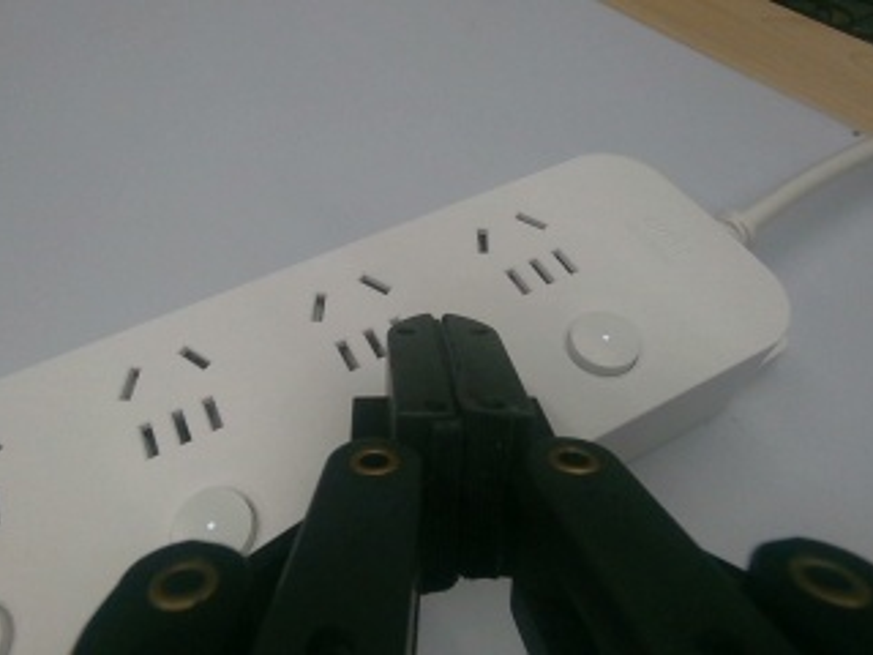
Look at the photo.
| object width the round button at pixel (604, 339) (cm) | 1.4 |
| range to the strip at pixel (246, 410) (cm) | 11.7 |
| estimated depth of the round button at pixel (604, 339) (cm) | 12.3 |
